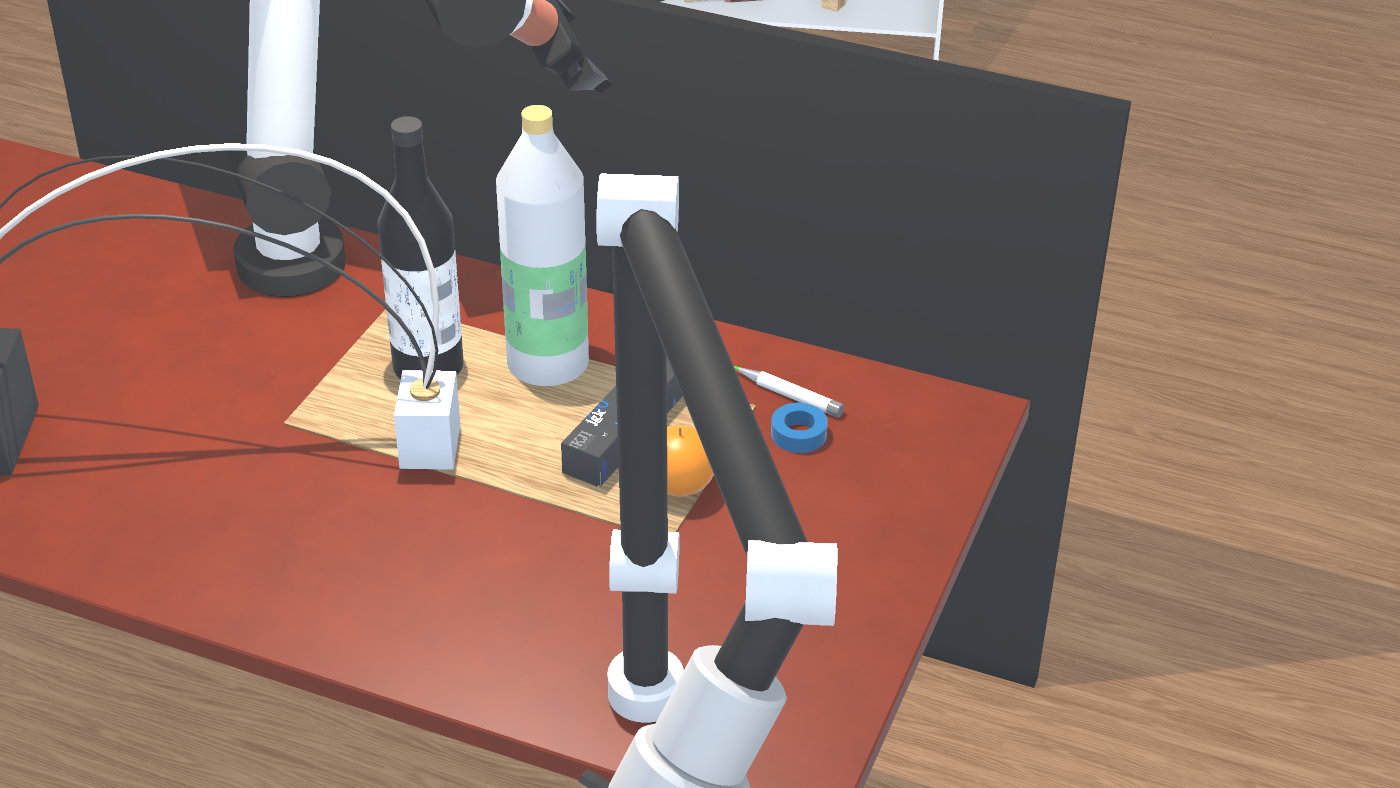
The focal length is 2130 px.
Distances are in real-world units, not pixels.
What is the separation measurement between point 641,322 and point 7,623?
5.622 feet

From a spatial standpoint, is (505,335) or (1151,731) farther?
(1151,731)

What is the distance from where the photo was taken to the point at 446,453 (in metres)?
2.14

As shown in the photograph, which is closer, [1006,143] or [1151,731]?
[1006,143]

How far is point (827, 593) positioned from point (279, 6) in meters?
1.12

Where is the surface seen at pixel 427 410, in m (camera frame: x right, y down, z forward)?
(-0.270, 0.016, 2.108)

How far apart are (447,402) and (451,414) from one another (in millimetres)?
15

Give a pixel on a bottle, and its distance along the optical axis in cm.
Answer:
[412, 259], 215.0 cm

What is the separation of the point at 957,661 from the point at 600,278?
2.395 feet

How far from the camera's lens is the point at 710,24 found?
8.085 feet

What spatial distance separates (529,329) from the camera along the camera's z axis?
7.255 feet

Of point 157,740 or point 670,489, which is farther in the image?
point 157,740

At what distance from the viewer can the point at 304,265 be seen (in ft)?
7.76

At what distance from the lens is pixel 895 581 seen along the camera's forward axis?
6.690 ft

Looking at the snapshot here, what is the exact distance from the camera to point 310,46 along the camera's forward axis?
2.23m

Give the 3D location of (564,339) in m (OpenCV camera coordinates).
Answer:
(-0.141, -0.057, 2.224)

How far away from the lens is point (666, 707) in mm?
1376

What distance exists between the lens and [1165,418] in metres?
3.35
